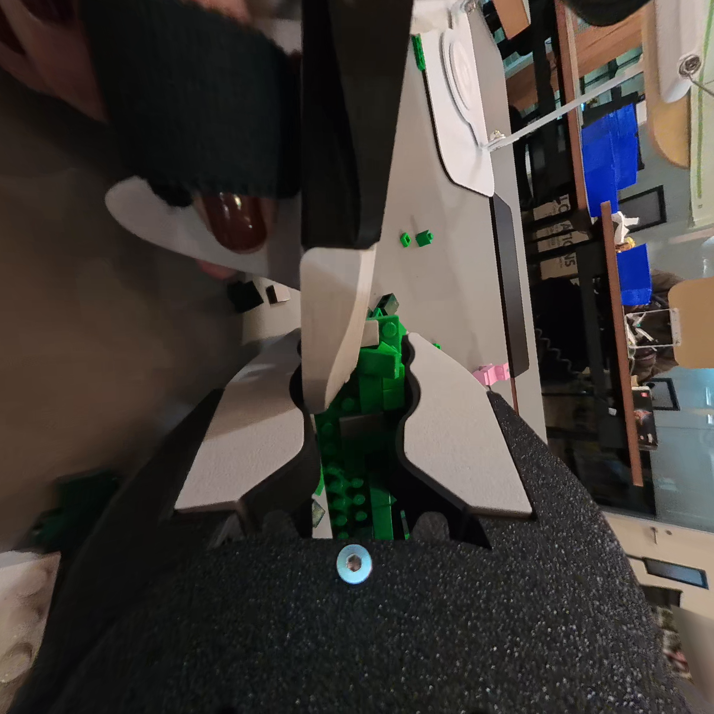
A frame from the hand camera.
pixel (549, 97) depth from viewpoint (centimetres): 136.4
farther item, pixel (574, 69) vs pixel (85, 392): pixel (574, 69)
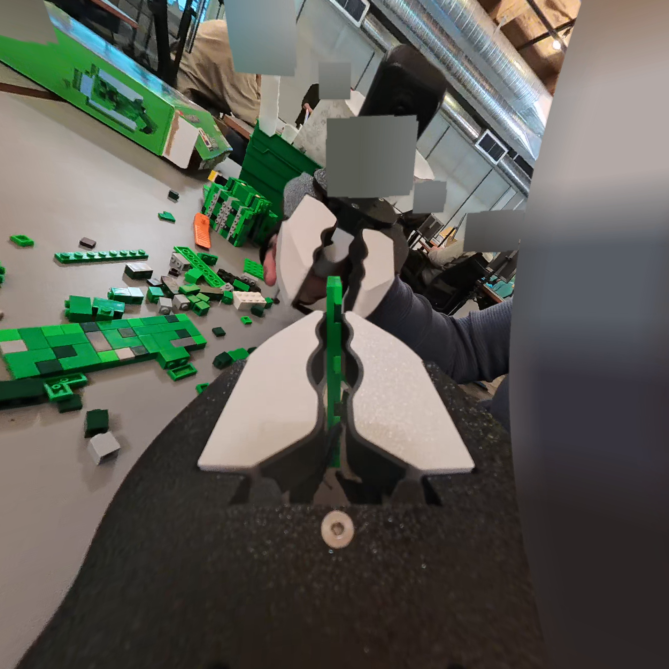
pixel (427, 250) depth from viewpoint (centimetres): 374.0
farther item, pixel (142, 0) vs pixel (410, 68): pixel (142, 0)
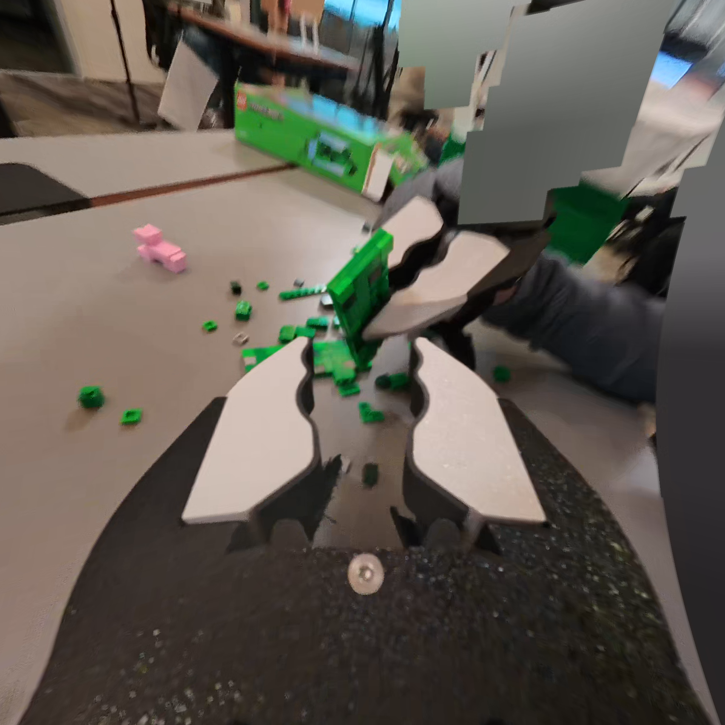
pixel (480, 323) depth from viewpoint (centimetres): 35.1
farther item, pixel (75, 510) vs pixel (183, 357): pixel (183, 357)
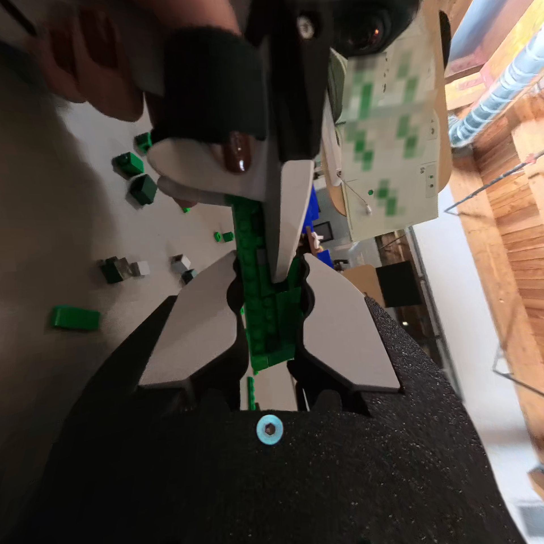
pixel (27, 454) depth from viewpoint (centimetres): 6.8
farther item, pixel (344, 430) vs pixel (43, 197): pixel (43, 197)
